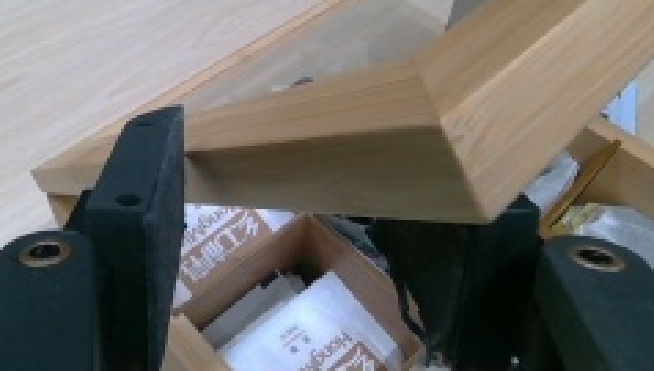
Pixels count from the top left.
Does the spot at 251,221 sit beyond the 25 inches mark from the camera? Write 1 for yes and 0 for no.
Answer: 0
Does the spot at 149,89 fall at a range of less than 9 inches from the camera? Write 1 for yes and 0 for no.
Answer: 0
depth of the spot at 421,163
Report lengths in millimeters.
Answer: Maybe 75 millimeters.
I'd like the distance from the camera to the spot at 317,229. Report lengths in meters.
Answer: Its depth is about 0.255 meters.
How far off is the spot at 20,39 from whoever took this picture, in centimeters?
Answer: The spot at 20,39 sits about 39.8 centimeters away.
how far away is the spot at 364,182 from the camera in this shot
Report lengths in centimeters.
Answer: It's roughly 8.5 centimeters from the lens.
